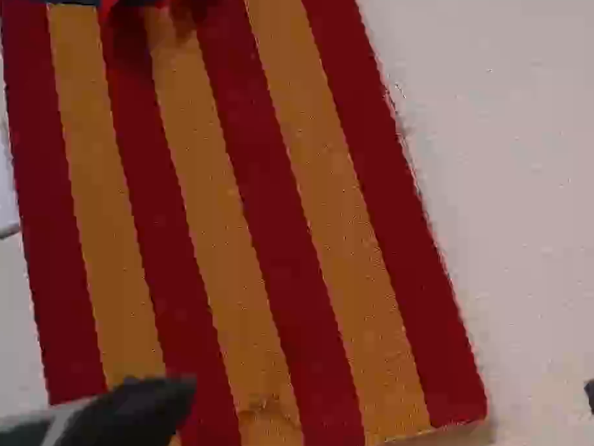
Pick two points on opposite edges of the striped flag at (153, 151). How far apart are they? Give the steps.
True size ≈ 33.3 cm
Edges: (18, 196), (380, 77)
Size in pixels = √((380 − 18)² + (196 − 77)²) = 381 px
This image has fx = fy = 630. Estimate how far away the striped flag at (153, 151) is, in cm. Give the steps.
Depth = focal length × true size ÷ size in pixels = 630 × 33.3 ÷ 381 = 55.1 cm
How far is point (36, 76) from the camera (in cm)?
56.9
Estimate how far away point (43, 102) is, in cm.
56.3
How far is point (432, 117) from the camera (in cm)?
52.4
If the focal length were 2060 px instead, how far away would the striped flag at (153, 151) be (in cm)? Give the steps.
Depth = focal length × true size ÷ size in pixels = 2060 × 33.3 ÷ 381 = 180.0 cm
